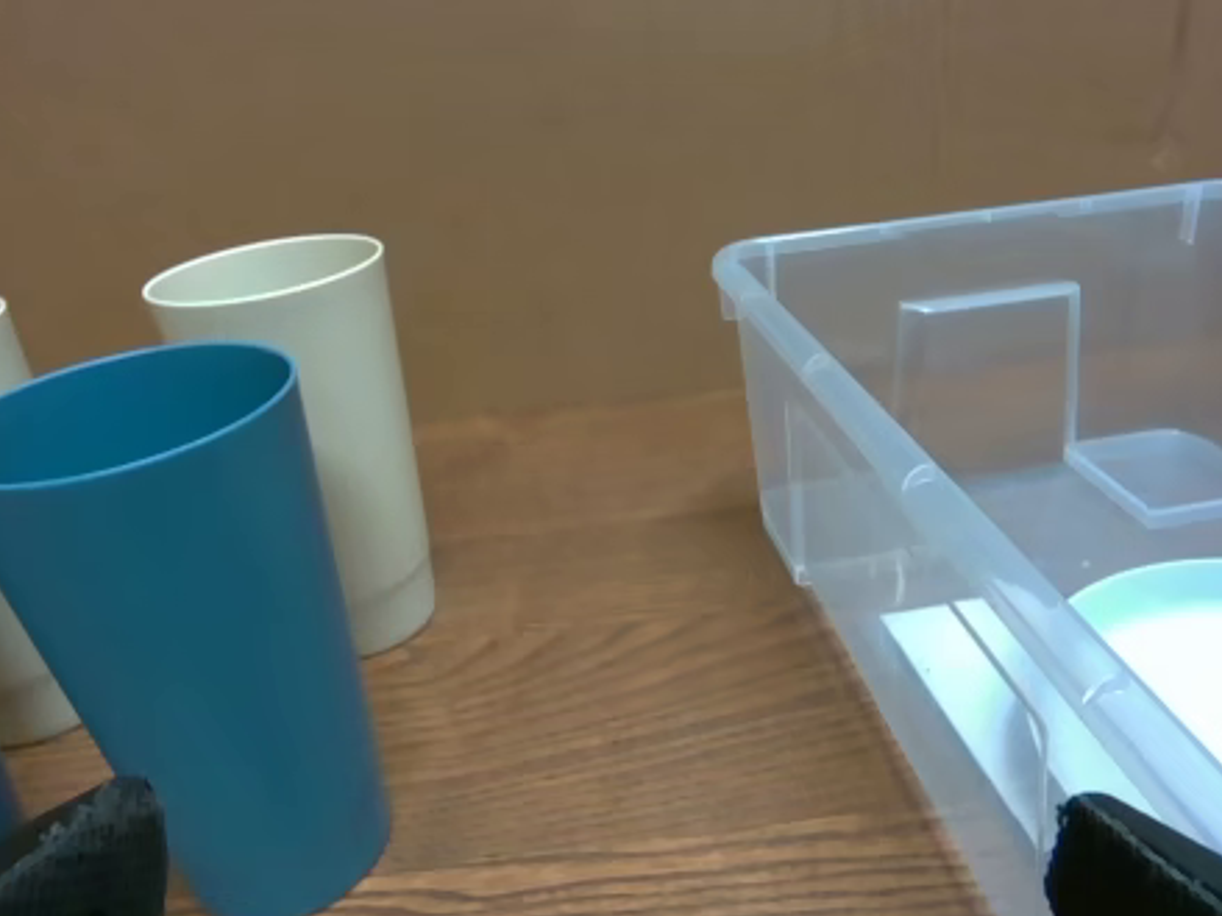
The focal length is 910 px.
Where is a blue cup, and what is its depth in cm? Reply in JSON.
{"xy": [121, 474], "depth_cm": 19.9}
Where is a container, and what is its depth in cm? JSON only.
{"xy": [1128, 413], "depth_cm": 47.2}
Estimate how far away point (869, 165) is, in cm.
55.5
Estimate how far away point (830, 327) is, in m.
0.434
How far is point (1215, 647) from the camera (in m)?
0.318
